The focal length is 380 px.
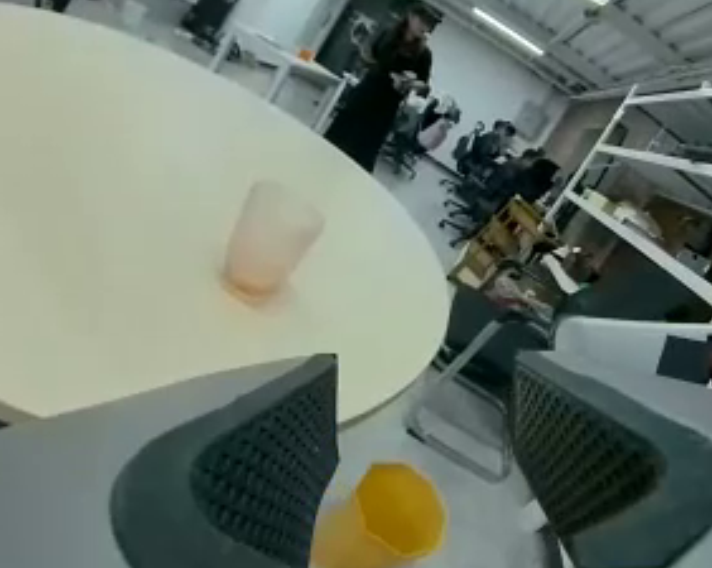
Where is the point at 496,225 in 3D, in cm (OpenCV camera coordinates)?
(113.1, -43.9, 294.6)

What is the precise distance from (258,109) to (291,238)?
2.409 ft

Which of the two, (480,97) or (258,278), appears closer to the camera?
(258,278)

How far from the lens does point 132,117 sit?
527mm

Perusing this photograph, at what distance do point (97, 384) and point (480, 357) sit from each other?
1.162 meters

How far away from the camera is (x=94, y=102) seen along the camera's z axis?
1.601 feet

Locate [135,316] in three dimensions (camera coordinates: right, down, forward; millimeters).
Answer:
(-176, 33, 302)

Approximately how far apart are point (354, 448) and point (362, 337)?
38.03 inches

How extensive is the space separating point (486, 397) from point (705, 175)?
1437mm

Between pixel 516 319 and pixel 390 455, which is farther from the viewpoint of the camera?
pixel 390 455

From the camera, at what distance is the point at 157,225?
0.396 meters

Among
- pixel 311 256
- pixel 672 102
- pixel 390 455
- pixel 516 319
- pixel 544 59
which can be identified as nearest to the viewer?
pixel 311 256

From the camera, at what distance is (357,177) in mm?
917

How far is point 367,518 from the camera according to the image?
103.1 centimetres

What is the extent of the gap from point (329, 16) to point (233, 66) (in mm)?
1563

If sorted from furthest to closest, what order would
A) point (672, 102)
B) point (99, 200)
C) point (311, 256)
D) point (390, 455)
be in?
point (672, 102)
point (390, 455)
point (311, 256)
point (99, 200)

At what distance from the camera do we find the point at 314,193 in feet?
2.286

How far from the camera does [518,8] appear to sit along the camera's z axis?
153.76 inches

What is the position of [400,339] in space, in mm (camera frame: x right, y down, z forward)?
(52, 68, 473)

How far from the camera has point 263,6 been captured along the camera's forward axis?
13.532 ft

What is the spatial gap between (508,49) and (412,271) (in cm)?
503.0

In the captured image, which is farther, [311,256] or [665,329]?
[311,256]

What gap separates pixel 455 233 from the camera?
392.1 cm
